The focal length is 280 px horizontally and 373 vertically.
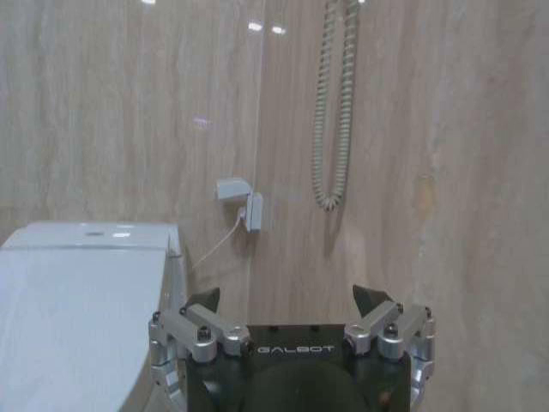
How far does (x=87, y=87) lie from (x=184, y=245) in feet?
1.362

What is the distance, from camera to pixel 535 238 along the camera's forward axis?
162 mm

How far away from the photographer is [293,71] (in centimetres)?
59.2

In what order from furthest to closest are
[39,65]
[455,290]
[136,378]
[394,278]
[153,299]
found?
[39,65], [153,299], [136,378], [394,278], [455,290]

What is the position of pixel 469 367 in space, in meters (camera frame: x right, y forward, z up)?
(0.135, 0.194, -0.082)

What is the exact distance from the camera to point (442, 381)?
21.3 centimetres

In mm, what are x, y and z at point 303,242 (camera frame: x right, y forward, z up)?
(46, 502, -41)

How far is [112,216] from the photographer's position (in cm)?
78.0

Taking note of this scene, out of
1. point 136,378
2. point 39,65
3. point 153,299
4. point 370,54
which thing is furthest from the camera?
point 39,65

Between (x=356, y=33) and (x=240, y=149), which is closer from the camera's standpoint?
(x=356, y=33)

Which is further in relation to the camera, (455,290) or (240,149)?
(240,149)

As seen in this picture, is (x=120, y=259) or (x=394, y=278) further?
(x=120, y=259)

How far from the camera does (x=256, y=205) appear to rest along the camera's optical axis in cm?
82.4

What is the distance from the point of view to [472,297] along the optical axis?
0.195 metres

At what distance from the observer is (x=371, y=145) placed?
317 mm

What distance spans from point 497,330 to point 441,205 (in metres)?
0.077

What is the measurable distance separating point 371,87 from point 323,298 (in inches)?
8.95

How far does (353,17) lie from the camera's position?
345 millimetres

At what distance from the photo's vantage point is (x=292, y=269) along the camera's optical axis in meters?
0.546

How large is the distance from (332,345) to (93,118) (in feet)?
2.815

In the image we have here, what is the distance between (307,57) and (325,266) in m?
0.299

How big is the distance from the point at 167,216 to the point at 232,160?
23.1 centimetres

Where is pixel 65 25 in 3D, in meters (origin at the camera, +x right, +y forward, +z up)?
(-0.562, 0.730, 0.371)
